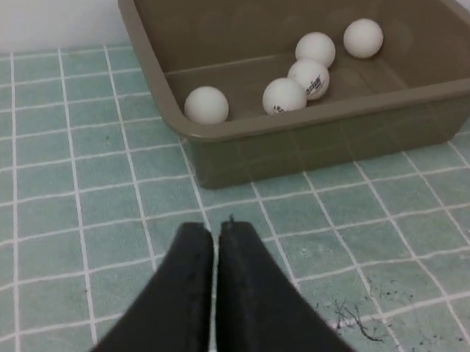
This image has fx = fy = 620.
Q: what is distance of the table tennis ball at <363, 35> to the camera
Measure in centimeters.
A: 63.0 cm
Q: What does the table tennis ball at <363, 35> measure across in centimeters?
A: 3.9 cm
